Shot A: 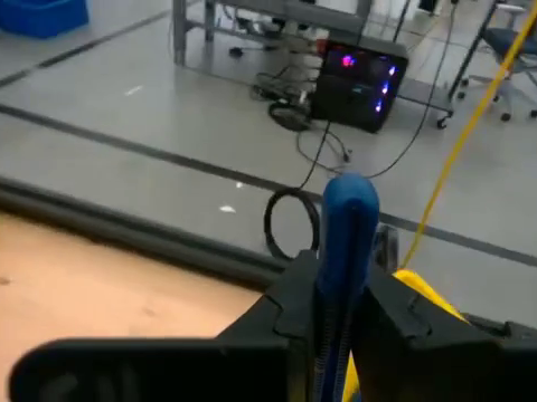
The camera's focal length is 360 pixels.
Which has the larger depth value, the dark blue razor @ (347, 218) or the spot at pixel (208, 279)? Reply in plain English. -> The spot at pixel (208, 279) is the farther one.
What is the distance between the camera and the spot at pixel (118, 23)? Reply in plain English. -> Close to 2.95 metres.
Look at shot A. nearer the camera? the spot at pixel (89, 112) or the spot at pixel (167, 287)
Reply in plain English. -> The nearer one is the spot at pixel (167, 287).
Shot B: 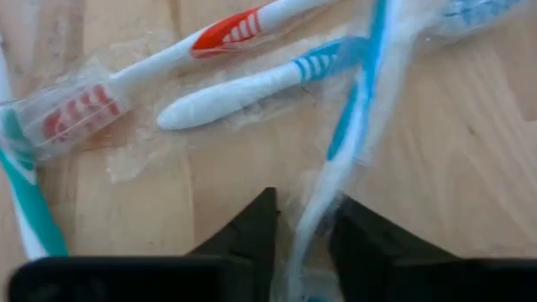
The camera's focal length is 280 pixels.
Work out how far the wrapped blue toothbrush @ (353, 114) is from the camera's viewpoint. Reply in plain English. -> Somewhere near 0.10 metres.
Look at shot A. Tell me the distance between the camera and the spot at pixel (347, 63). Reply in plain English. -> Maybe 2.07 metres.
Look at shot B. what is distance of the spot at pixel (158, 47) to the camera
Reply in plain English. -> About 0.12 metres from the camera.
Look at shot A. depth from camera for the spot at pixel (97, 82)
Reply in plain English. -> It's about 2.18 metres away.
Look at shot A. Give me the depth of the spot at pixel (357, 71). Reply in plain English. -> 2.08 metres or so.
